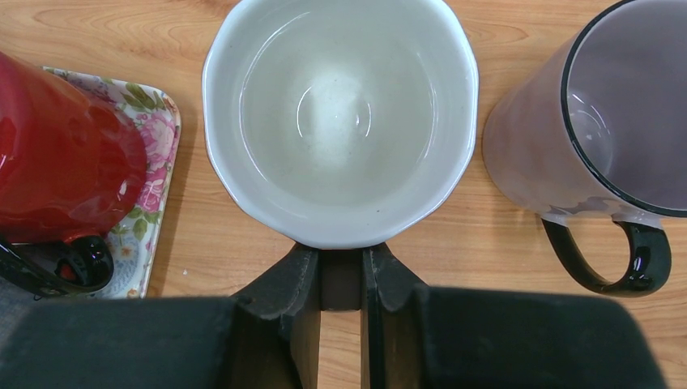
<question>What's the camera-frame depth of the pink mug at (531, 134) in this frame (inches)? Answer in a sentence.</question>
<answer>The depth of the pink mug at (531, 134) is 6.1 inches.</answer>
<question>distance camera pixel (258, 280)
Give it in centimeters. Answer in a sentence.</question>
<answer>Pixel (258, 280) appears at a camera distance of 8.8 centimeters.</answer>
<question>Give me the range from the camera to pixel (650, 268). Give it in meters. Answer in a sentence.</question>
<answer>Pixel (650, 268) is at a depth of 0.135 meters.</answer>
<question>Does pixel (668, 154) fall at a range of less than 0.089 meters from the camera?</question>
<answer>no</answer>
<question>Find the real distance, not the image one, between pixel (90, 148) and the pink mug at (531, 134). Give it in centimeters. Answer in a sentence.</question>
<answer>The straight-line distance between pixel (90, 148) and the pink mug at (531, 134) is 20.4 centimeters.</answer>
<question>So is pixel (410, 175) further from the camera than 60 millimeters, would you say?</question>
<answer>yes</answer>
